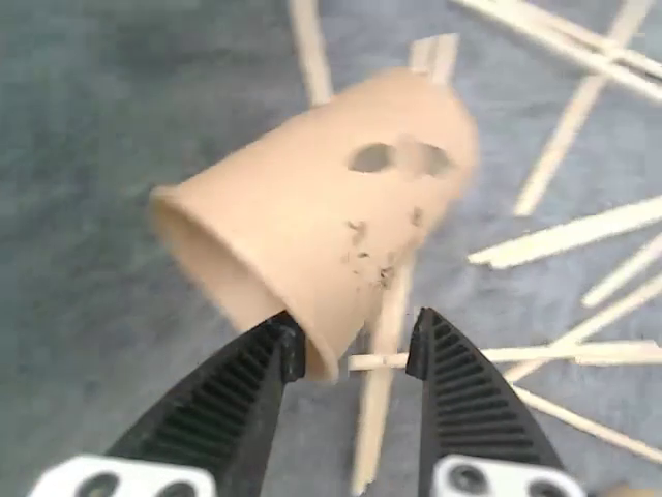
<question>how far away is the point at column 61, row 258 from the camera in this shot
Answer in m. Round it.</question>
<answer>0.17 metres</answer>
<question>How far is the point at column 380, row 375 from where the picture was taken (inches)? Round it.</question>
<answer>8 inches</answer>
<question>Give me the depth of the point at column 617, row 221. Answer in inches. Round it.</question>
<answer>10 inches</answer>
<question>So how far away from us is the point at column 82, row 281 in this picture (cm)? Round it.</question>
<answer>17 centimetres</answer>
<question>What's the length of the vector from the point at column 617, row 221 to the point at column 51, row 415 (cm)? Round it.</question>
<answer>28 centimetres</answer>
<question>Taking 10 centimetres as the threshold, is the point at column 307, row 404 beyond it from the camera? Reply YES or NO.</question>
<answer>YES</answer>
